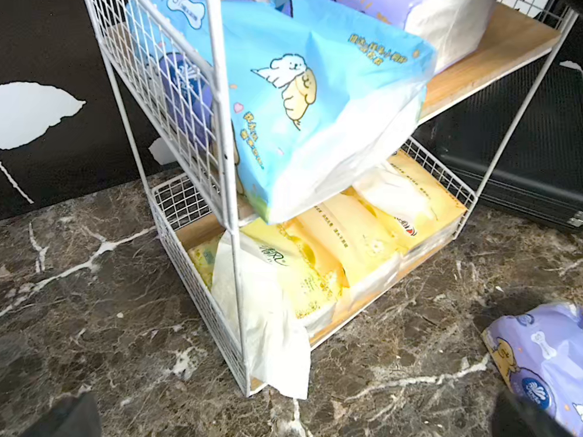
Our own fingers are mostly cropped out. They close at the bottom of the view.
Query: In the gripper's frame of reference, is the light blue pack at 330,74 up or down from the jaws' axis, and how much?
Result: up by 5.5 cm
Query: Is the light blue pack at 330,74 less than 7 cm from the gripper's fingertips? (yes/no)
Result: no
